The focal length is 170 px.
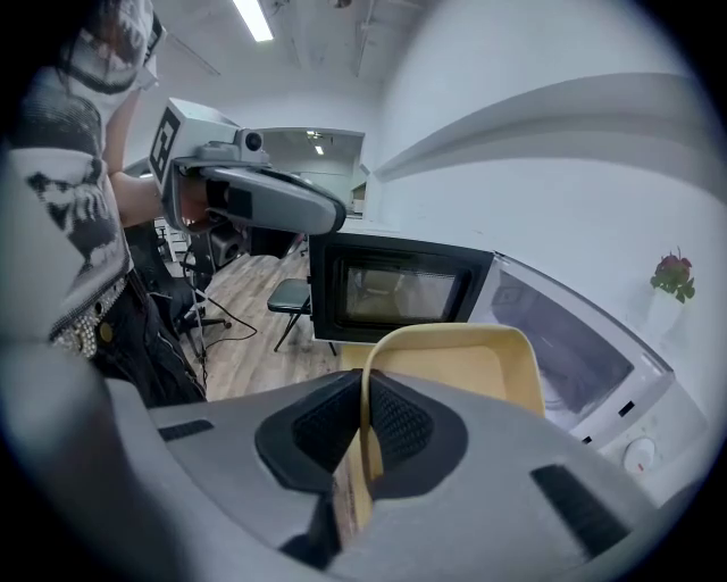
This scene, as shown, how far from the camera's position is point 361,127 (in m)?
2.259

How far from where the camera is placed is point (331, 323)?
35.4cm

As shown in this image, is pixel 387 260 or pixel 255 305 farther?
pixel 255 305

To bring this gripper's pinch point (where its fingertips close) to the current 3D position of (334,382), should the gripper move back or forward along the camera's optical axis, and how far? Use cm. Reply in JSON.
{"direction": "back", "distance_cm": 1.9}

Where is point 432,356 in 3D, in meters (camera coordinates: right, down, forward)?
(0.058, 0.060, 0.134)

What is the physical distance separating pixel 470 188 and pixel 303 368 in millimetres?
1486

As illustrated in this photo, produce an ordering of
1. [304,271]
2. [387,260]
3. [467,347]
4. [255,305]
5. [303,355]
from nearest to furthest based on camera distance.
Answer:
[467,347] < [387,260] < [303,355] < [255,305] < [304,271]

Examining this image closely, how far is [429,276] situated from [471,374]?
214 mm

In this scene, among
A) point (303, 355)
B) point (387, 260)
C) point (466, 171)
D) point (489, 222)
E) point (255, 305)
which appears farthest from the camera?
point (255, 305)

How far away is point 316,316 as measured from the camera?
1.122 feet

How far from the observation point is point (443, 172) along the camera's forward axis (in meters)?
0.968

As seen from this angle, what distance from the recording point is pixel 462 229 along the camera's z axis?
0.826 metres

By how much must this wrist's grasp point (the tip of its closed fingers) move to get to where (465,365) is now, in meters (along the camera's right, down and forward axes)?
(0.097, 0.019, 0.027)

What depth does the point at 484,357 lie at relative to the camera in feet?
0.446

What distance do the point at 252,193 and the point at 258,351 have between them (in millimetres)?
1370

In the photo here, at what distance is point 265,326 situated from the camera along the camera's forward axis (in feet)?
4.434

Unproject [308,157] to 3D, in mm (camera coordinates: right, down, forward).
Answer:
(-1400, -3213, 3604)

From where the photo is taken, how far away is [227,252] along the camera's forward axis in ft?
0.456

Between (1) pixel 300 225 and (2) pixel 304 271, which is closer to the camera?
(1) pixel 300 225

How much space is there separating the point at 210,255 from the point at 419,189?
1.548m

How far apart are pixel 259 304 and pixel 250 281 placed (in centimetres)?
57.1

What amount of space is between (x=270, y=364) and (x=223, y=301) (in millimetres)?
1045

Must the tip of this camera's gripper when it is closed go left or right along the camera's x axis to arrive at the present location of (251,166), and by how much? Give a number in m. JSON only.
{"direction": "left", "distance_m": 0.093}

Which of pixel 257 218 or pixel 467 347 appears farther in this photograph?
pixel 467 347

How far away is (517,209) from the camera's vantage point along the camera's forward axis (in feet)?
1.622

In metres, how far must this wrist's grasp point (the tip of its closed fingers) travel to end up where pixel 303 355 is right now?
1.239

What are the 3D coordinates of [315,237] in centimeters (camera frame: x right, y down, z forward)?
(-8.0, -8.0, 26.9)
